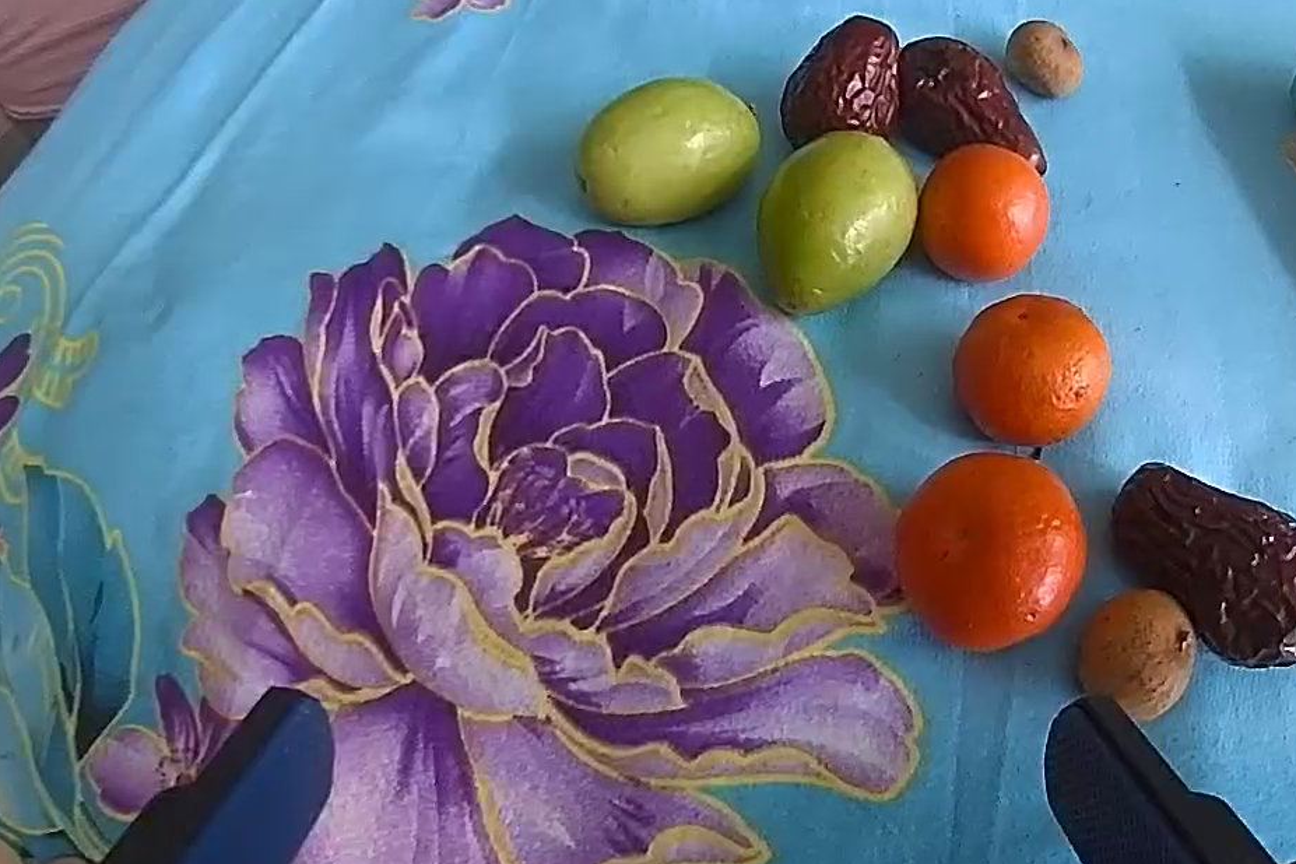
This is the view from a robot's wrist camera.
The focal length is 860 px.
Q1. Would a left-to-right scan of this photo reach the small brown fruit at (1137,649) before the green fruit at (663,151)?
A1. no

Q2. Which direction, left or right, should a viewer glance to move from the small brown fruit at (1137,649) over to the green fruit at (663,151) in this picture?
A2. left

